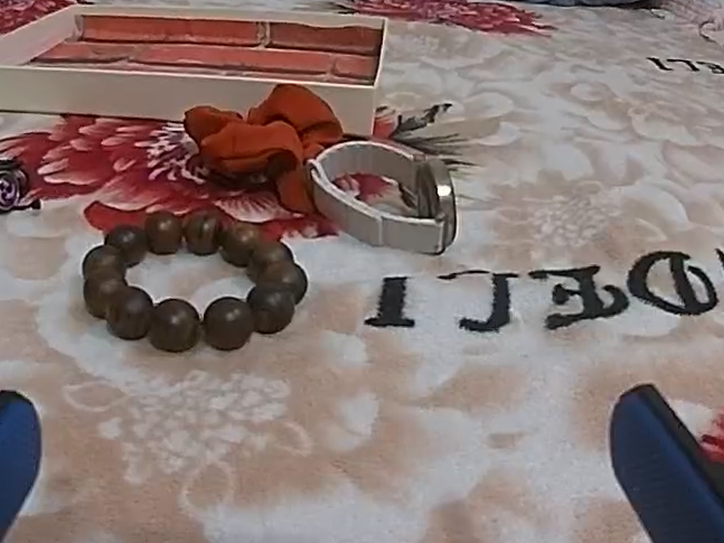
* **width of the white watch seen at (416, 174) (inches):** 3
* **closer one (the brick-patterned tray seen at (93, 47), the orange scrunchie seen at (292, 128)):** orange scrunchie
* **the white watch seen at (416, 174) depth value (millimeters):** 353
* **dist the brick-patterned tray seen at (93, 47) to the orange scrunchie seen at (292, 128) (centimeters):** 36
